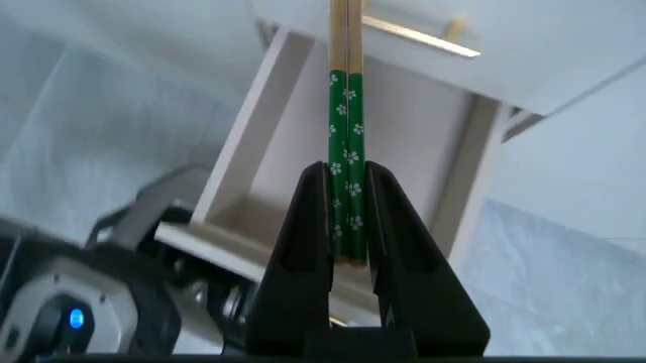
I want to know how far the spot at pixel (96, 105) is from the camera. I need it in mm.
1019
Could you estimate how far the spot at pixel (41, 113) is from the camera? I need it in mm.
1029
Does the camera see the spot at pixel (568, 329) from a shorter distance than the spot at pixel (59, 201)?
yes
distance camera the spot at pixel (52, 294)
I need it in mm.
375
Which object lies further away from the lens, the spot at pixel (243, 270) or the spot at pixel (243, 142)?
spot at pixel (243, 142)
